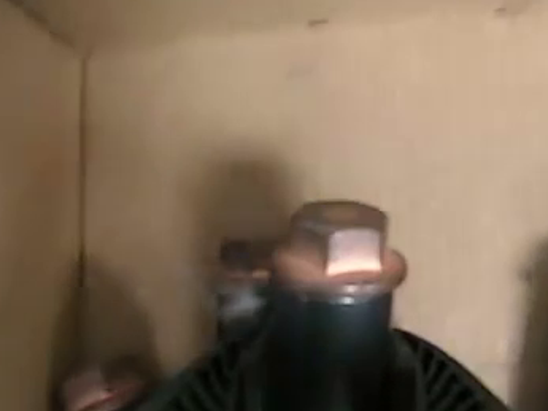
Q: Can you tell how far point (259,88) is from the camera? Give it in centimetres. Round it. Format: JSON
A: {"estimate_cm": 15}
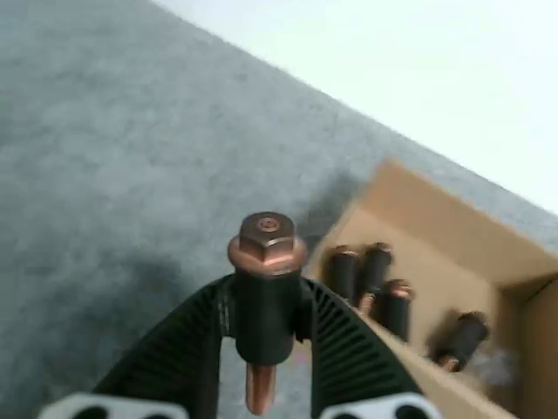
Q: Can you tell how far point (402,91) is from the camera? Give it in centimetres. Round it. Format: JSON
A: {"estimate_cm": 42}
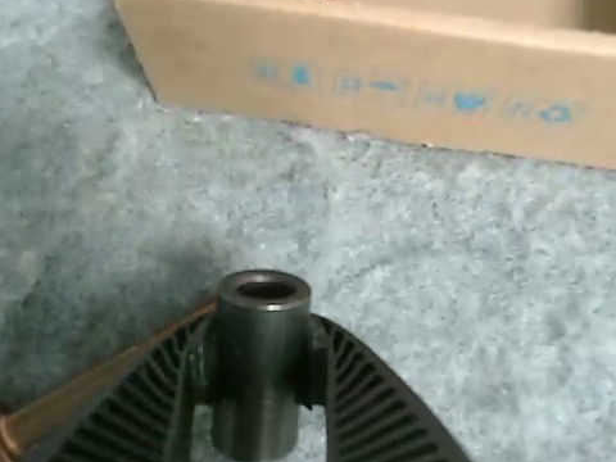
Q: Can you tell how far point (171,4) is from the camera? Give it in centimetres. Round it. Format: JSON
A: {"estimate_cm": 14}
